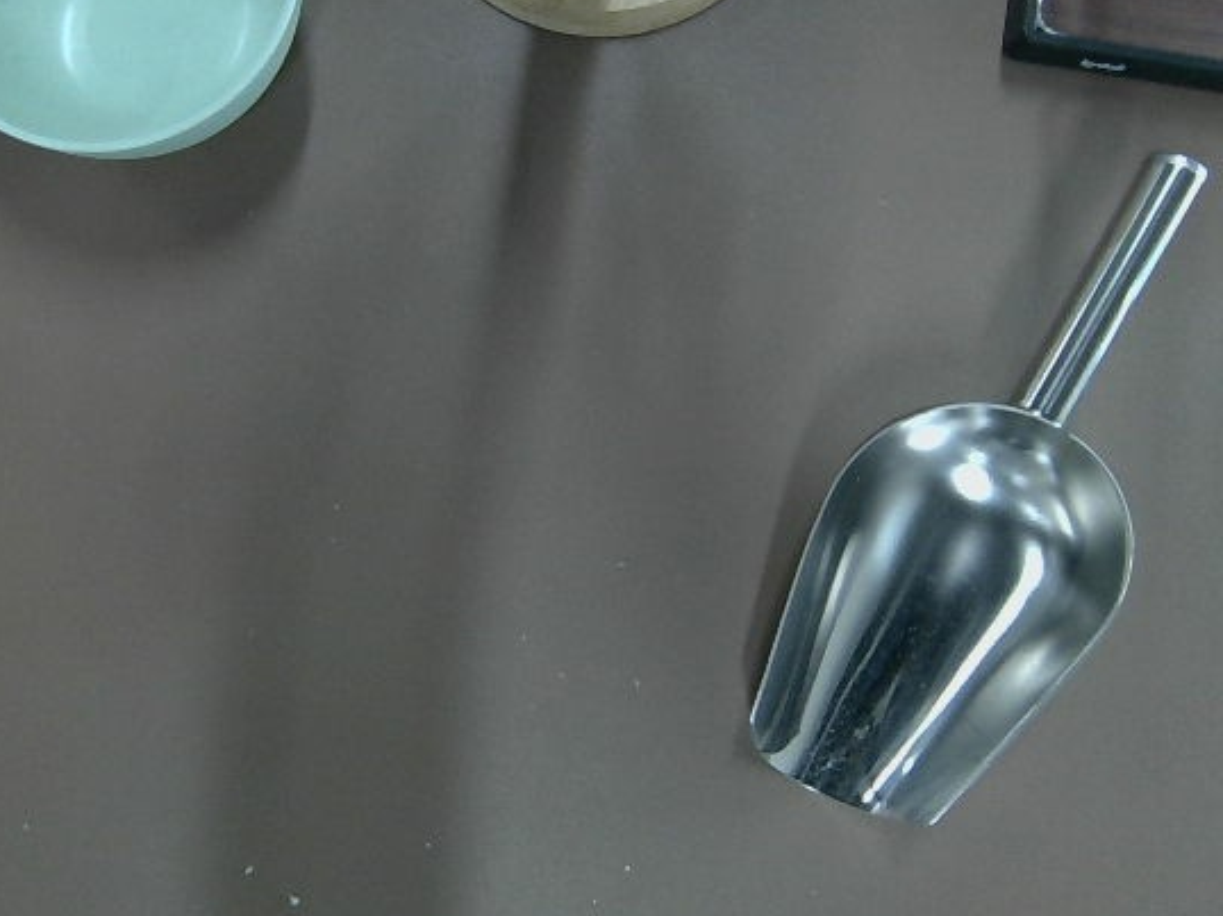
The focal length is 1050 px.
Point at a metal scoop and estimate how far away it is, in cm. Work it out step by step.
Position in the image: (953, 619)
Edge pixels: (917, 412), (1128, 574)
Span in the image = √((1128 − 917)² + (574 − 412)²) = 266 px
True span ≈ 8.8 cm
Depth = focal length × true span ÷ span in the image = 1050 × 8.8 ÷ 266 = 34.7 cm
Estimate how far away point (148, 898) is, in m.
0.376
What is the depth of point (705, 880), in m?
0.370
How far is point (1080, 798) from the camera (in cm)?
36.8
